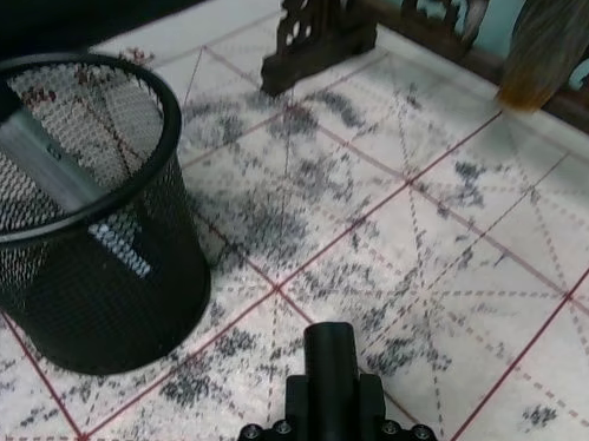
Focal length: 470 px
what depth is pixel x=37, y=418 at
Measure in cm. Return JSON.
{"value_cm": 18.5}
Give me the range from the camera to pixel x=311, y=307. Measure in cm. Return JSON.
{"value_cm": 21.7}
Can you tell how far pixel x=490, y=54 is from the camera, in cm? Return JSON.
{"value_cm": 24.5}
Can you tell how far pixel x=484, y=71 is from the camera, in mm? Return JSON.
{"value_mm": 245}
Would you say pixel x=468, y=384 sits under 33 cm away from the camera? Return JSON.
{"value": true}
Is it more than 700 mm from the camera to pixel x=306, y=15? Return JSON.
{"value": false}
